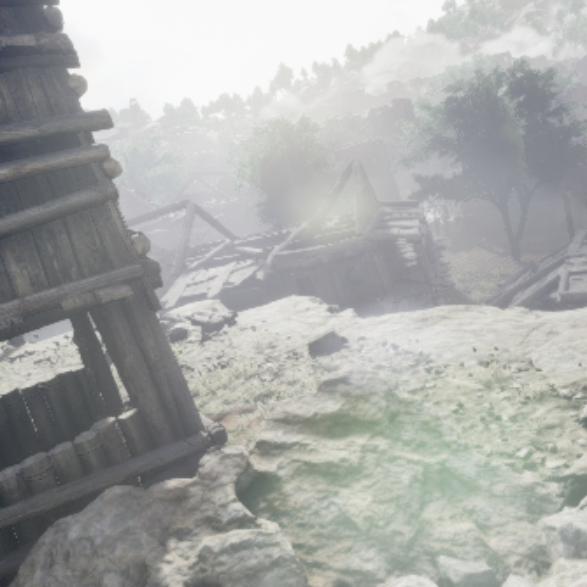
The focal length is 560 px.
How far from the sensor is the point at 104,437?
7.42 metres

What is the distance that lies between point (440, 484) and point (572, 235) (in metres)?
29.5

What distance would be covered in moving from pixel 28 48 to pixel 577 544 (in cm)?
721

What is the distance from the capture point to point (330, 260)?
25.4 meters

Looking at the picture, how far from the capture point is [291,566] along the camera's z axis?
468 centimetres

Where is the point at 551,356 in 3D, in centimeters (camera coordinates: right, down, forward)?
(398, 96, 826)

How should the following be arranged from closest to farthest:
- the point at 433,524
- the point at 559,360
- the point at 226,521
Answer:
the point at 433,524, the point at 226,521, the point at 559,360

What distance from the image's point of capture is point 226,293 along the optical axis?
24784 mm

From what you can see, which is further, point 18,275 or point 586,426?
point 18,275

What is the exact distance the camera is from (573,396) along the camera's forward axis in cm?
681

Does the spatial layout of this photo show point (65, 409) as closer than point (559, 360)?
No

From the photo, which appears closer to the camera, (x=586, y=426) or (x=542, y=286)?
(x=586, y=426)

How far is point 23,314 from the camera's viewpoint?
6.70 m

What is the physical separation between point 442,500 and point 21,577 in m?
4.27

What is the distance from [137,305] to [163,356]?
77 cm

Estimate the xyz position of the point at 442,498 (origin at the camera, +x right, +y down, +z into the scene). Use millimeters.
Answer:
(1370, 1846, 5031)

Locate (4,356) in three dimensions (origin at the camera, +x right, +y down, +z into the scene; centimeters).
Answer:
(-860, 186, 1820)

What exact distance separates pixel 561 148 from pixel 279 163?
1986cm

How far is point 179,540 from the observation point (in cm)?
554

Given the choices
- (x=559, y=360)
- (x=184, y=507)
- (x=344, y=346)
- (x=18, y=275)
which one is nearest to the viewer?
(x=184, y=507)

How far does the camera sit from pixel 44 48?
662 cm

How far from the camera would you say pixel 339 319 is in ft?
43.8

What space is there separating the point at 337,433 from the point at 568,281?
62.9 feet
